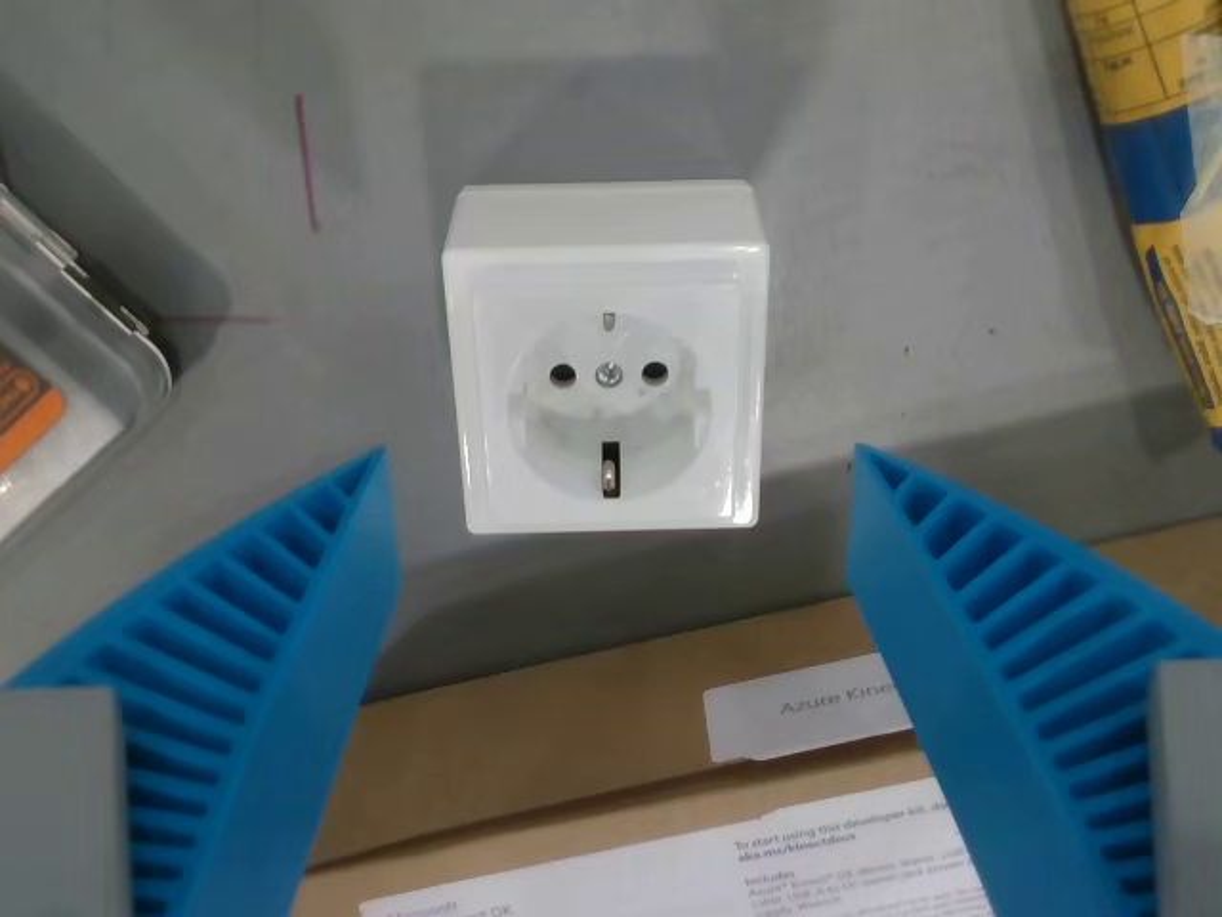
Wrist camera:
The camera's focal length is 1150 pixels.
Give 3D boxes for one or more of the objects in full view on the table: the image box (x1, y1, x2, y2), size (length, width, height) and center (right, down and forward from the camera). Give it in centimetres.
- white power socket: [443, 181, 769, 533]; [6.0, 5.9, 5.0]; [-0.1, -2.4, 24.5] cm

